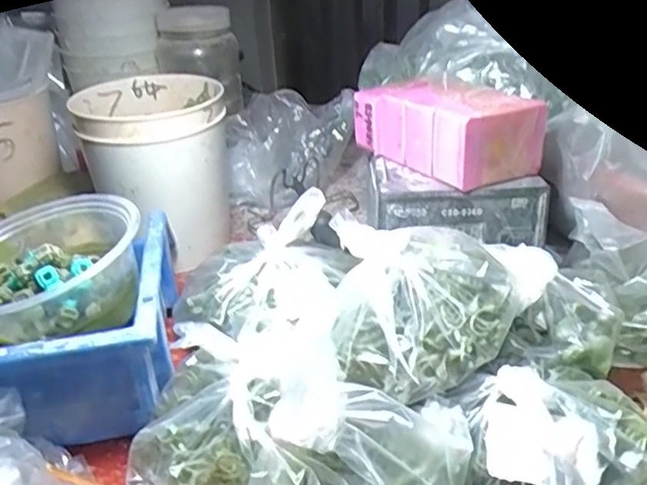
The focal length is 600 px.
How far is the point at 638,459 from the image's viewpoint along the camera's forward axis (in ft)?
0.866

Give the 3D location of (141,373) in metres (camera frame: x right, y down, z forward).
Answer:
(-0.098, 0.071, 0.322)

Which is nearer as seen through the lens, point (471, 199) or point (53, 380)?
point (53, 380)

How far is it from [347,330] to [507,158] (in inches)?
6.76

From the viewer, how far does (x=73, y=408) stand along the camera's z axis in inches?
12.79

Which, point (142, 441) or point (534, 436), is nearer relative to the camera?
point (534, 436)

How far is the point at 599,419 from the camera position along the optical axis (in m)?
0.278

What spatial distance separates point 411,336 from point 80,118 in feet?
0.952

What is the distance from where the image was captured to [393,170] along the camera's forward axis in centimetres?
43.2

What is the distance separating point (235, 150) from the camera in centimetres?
56.3

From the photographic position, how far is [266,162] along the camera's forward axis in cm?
55.6

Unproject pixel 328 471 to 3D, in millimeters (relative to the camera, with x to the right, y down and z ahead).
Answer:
(2, 102, 266)

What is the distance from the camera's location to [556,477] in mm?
267

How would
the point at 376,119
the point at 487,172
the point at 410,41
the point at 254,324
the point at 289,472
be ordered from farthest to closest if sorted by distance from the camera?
the point at 410,41, the point at 376,119, the point at 487,172, the point at 254,324, the point at 289,472

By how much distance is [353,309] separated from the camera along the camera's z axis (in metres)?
0.311

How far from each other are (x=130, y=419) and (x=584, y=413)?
9.42 inches

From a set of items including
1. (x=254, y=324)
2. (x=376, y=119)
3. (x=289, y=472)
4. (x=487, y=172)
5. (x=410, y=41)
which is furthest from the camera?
(x=410, y=41)

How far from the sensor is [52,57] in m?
0.586

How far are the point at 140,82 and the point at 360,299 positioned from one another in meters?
0.316

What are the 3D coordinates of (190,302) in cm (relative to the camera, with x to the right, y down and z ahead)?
(-8.7, 3.9, 38.9)

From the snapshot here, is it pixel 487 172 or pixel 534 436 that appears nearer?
pixel 534 436

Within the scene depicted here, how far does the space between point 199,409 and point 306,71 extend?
115.6 cm

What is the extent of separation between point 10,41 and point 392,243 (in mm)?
460
